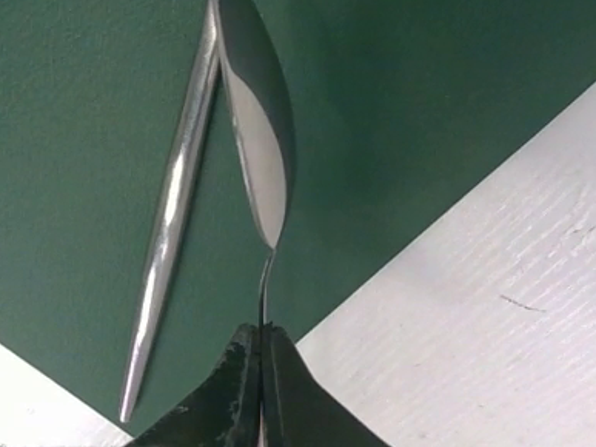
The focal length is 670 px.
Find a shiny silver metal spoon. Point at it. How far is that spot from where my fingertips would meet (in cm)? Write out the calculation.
Where the fingertips would meet: at (261, 339), depth ≈ 14.9 cm
Shiny silver metal spoon: at (250, 62), depth ≈ 13.8 cm
Ahead = object depth - fingertip depth = 13.8 - 14.9 = -1.1 cm
Right of the fingertips ≈ -0.2 cm
Down from the fingertips ≈ -5.9 cm
Straight-line distance = √(ahead² + right² + down²) = √((-1.1)² + (-0.2)² + (-5.9)²) = 6.0 cm
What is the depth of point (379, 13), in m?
0.158
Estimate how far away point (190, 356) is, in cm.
20.9
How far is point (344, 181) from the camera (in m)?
0.178
